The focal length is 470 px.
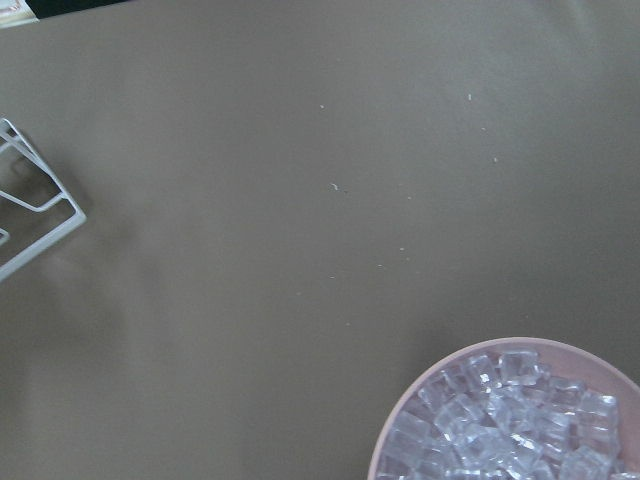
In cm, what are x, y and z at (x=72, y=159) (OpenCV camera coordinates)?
(-24.1, -8.1, 45.2)

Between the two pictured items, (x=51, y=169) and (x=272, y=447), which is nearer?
(x=272, y=447)

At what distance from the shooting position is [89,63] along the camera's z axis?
487 mm

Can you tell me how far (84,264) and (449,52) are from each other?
1.368 feet

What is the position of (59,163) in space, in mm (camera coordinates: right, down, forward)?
(-253, -77, 451)

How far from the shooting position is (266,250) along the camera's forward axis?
16.72 inches

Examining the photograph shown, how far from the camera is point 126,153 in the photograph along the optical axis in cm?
45.4

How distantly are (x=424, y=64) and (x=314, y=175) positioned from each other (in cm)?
17.0

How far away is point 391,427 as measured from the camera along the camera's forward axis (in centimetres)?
29.6

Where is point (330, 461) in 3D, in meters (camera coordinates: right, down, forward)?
(0.008, 0.175, 0.371)

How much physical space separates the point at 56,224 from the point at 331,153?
0.866ft

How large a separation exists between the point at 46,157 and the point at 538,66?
19.84 inches

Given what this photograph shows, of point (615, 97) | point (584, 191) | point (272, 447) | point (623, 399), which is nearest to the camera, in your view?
point (623, 399)

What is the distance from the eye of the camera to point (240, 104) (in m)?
0.470

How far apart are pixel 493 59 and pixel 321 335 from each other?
0.335m

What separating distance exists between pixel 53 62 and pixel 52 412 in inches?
13.84

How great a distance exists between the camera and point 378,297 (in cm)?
41.1

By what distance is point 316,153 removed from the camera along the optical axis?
45.3 cm

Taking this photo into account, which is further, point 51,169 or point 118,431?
point 51,169

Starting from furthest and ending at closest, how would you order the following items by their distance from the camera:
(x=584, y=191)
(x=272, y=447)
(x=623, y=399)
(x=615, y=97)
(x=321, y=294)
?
(x=615, y=97) > (x=584, y=191) > (x=321, y=294) > (x=272, y=447) > (x=623, y=399)

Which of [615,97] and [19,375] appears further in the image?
[615,97]

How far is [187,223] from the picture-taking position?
1.418 ft

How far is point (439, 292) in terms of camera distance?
1.352ft
